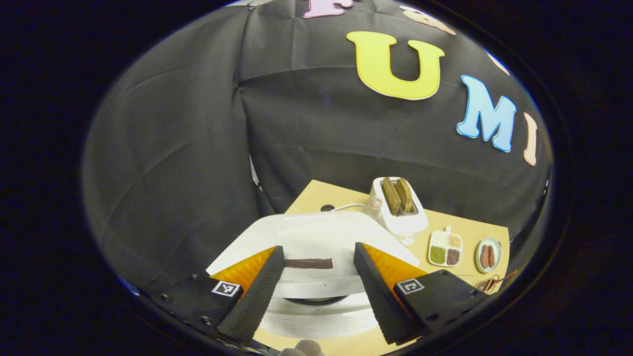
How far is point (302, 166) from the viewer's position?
0.627 m

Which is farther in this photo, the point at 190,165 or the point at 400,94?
the point at 190,165

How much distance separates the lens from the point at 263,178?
75.5cm

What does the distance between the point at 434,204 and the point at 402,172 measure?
0.243 m

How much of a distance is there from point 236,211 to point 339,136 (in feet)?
2.096

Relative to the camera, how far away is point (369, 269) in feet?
0.321

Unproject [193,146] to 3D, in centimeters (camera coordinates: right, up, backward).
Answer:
(-46.9, 14.6, -45.3)

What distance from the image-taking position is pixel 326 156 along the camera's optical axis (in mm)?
562

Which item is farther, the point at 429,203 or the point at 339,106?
the point at 429,203

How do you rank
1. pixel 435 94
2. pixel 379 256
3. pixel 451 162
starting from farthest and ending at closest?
pixel 451 162 → pixel 435 94 → pixel 379 256

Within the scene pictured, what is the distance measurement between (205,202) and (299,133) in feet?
1.717

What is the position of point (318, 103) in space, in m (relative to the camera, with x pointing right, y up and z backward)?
(0.006, 0.281, -0.450)

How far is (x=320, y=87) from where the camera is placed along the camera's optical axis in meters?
0.415

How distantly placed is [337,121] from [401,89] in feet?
0.778

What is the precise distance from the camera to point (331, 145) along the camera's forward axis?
528 mm

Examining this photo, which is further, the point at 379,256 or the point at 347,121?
the point at 347,121

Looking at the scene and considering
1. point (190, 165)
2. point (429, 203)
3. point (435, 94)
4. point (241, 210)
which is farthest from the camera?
point (241, 210)

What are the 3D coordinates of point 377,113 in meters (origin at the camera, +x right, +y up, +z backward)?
(0.179, 0.226, -0.407)

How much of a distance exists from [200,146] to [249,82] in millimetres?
339

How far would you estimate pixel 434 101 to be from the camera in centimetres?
30.4

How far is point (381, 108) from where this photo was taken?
39.0 centimetres

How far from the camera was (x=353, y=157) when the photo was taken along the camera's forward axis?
0.529 metres

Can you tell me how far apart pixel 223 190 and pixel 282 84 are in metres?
0.562
